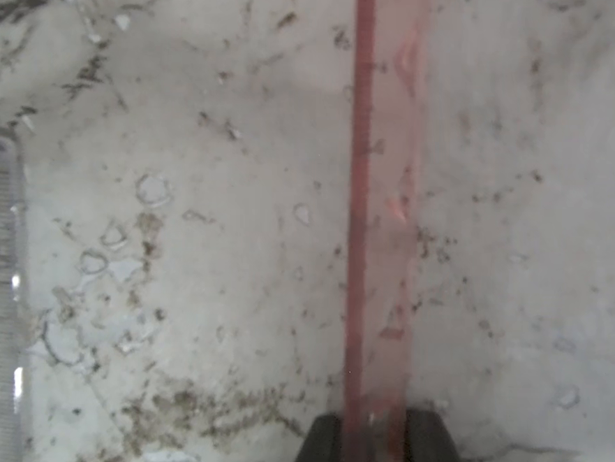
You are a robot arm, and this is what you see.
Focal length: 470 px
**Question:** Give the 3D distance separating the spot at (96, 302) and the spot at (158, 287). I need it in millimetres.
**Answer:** 13 millimetres

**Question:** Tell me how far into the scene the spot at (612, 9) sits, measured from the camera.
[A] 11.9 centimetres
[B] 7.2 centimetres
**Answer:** B

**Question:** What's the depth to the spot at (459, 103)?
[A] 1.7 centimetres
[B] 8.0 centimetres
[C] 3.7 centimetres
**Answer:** B

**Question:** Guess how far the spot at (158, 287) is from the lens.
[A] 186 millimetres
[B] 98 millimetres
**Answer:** B

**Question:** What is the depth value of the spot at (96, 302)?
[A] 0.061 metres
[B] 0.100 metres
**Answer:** B

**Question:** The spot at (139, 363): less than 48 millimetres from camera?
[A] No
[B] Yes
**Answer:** A

